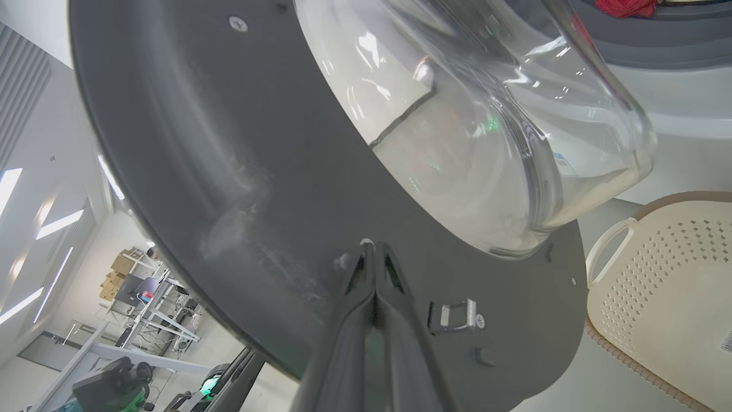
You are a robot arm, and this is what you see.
What distance is the spot at pixel (672,141) from the camera at?
Answer: Around 349 millimeters
How far away from the viewer does the spot at pixel (661,130) sit?
Answer: Around 344 millimeters
How far is the spot at pixel (611,35) from me, looking through this camera?
Answer: Around 308 millimeters
